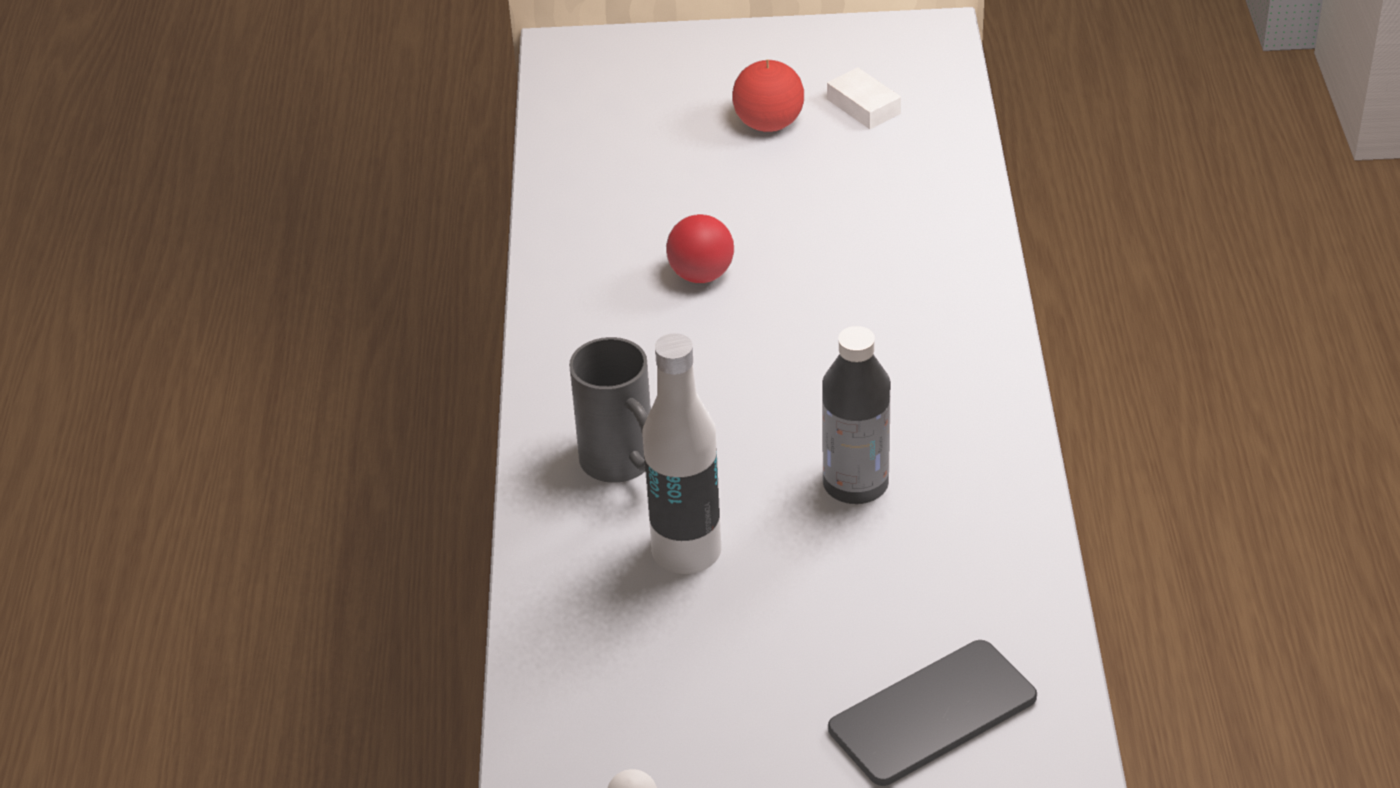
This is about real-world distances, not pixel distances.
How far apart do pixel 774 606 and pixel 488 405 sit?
1.354m

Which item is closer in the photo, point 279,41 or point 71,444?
point 71,444

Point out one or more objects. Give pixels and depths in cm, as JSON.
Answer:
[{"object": "mug", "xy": [610, 407], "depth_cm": 205.1}, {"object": "bottle", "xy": [856, 421], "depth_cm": 201.4}]

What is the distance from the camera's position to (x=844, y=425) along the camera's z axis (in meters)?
2.020

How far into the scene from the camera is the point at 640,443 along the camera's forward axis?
2.094m

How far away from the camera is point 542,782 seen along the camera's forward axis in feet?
6.133

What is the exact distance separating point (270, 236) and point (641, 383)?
1.662 metres

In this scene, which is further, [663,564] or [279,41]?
[279,41]

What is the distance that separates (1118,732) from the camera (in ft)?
9.276

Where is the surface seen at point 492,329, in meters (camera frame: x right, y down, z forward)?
(-0.295, -0.092, 3.411)

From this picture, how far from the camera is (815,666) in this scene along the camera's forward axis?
6.384ft

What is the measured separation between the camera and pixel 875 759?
73.32 inches

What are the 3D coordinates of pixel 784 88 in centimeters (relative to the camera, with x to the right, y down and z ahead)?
(8.6, -31.1, 244.0)

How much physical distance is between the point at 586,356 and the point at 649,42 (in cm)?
63.5

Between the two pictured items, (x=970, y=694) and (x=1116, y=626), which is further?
(x=1116, y=626)

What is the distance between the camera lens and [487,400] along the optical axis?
129.95 inches

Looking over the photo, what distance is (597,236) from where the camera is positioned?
93.27 inches

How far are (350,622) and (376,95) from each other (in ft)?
3.743
